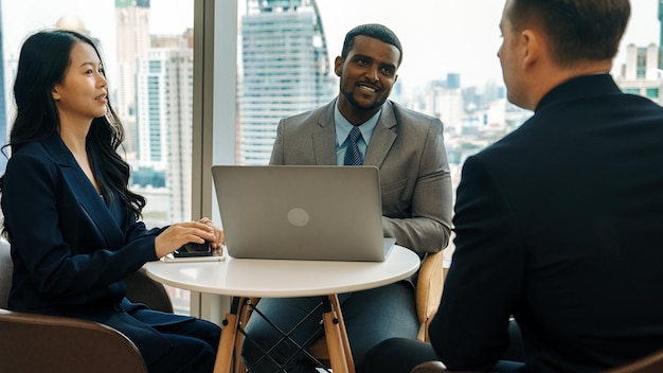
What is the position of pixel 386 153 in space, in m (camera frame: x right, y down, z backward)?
(0.20, -0.12, -2.56)

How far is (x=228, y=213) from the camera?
192 centimetres

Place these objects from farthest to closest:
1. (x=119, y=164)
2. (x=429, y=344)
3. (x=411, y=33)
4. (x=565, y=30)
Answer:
1. (x=411, y=33)
2. (x=119, y=164)
3. (x=429, y=344)
4. (x=565, y=30)

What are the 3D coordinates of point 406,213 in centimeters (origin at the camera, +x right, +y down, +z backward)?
(28, 10, -258)

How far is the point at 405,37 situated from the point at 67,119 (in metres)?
1.44

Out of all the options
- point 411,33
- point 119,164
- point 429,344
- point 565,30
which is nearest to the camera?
point 565,30

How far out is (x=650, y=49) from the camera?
265 cm

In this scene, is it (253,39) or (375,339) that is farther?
(253,39)

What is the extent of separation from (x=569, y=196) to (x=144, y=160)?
2550 millimetres

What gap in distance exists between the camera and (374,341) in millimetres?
2158

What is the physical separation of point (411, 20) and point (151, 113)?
1333mm

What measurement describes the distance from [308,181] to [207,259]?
0.44 metres

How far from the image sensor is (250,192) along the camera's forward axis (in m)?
1.87

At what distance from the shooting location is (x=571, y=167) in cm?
127

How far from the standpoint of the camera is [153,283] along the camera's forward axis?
7.86 feet

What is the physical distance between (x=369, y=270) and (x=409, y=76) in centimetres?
130

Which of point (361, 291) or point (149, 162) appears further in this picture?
point (149, 162)

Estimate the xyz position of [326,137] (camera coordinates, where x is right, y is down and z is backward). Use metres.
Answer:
(-0.02, -0.19, -2.65)

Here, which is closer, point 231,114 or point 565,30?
point 565,30

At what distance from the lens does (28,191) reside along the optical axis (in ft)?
6.32

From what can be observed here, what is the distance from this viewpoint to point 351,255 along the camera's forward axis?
6.45 feet

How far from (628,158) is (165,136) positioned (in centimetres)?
248

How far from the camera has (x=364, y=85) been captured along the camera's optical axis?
2.56 meters
